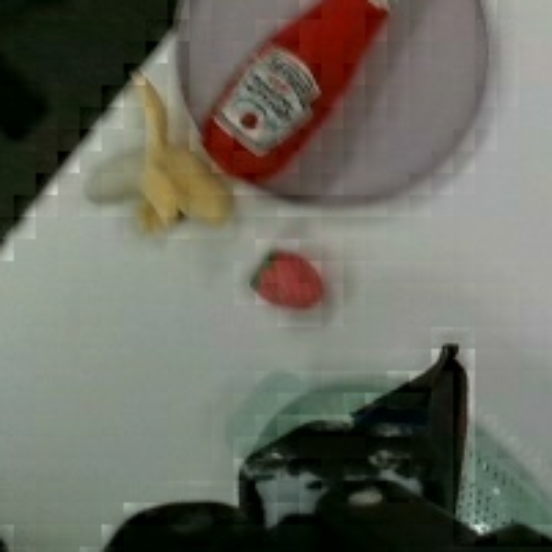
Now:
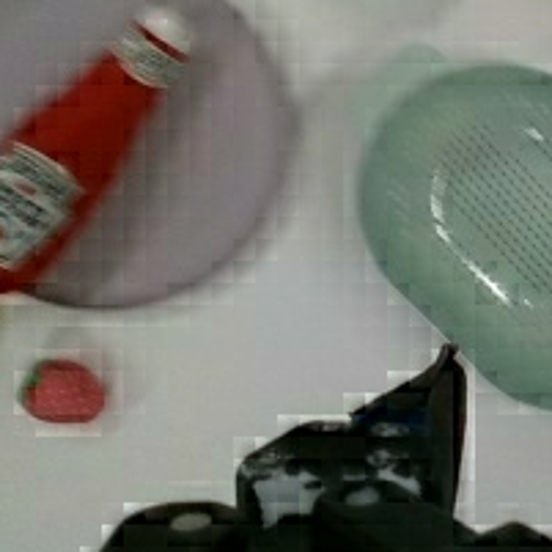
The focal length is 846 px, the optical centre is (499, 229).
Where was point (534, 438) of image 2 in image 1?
hidden
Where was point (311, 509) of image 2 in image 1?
on the gripper
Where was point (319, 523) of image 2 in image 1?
on the gripper
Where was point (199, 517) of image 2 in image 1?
on the gripper
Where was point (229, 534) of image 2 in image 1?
on the gripper
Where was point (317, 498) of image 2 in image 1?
on the gripper
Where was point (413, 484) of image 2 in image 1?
on the gripper
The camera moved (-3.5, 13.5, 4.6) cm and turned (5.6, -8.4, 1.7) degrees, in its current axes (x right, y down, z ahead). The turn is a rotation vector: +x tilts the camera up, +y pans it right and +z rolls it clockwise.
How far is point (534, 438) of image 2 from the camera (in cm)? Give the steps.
Same point in image 1: hidden, so can't triangulate
Estimated depth ~ 60.2 cm
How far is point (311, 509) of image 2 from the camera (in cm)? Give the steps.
Same point in image 1: it moves with the camera, so can't triangulate
Estimated depth ~ 10.6 cm
